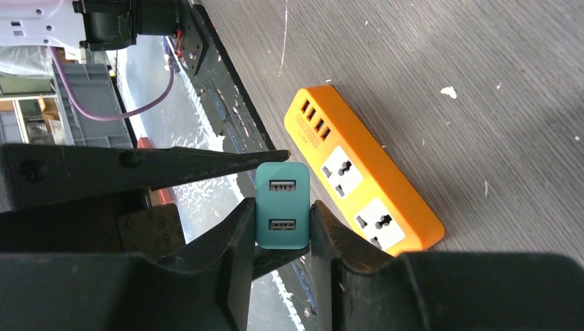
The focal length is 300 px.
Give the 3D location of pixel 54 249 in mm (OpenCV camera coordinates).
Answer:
(-89, 30, 111)

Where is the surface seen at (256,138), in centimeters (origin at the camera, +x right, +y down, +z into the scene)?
(-4.1, -4.0, 38.1)

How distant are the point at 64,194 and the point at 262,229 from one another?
0.249ft

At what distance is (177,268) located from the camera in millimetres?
67

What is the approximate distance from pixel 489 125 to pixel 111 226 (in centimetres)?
21.2

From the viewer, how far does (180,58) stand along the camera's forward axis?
0.505 meters

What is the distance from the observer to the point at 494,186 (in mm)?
181

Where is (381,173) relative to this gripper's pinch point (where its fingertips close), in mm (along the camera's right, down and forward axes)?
(72, -15, 69)

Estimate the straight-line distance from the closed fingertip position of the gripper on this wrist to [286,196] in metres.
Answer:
0.015

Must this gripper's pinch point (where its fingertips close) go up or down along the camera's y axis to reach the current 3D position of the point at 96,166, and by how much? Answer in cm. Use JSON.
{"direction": "up", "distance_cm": 1.9}

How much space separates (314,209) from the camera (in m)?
0.128

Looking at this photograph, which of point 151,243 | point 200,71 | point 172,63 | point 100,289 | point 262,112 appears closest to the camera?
point 100,289

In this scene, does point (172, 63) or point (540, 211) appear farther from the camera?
point (172, 63)

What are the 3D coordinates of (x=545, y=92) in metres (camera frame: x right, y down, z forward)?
(0.133, -0.040, 0.153)

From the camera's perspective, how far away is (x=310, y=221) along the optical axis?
129 mm

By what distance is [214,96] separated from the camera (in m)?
0.444

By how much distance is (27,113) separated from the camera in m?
2.262

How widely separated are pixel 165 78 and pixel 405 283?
0.647m

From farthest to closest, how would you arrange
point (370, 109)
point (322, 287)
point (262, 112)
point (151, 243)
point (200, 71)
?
1. point (200, 71)
2. point (262, 112)
3. point (370, 109)
4. point (151, 243)
5. point (322, 287)

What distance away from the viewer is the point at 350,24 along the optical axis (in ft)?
0.768

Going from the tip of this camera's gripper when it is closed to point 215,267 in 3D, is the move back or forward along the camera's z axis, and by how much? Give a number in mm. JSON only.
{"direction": "back", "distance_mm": 83}

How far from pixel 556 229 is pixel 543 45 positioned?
9.8cm

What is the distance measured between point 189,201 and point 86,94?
0.713m

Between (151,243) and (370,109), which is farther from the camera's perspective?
(370,109)

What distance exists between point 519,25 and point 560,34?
0.73 inches

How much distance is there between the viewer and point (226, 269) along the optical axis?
0.247 ft
